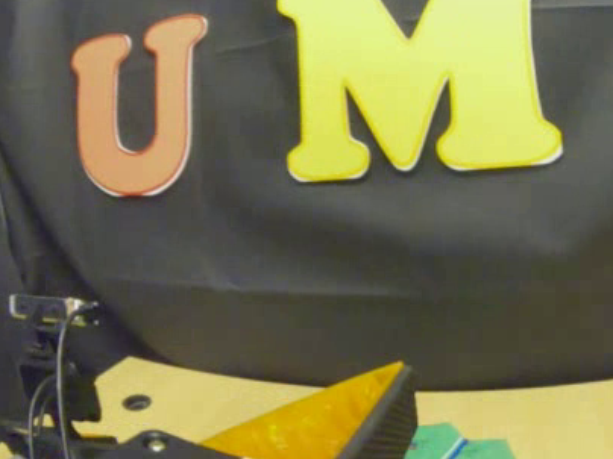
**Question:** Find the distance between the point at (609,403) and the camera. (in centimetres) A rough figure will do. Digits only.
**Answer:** 49

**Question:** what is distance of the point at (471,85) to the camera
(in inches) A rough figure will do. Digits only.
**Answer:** 21

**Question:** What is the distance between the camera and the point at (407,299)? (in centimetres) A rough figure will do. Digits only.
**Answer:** 61

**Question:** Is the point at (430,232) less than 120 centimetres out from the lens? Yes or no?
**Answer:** yes

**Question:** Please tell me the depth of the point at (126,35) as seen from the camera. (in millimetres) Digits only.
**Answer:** 727

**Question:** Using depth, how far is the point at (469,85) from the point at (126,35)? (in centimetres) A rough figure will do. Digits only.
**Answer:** 58

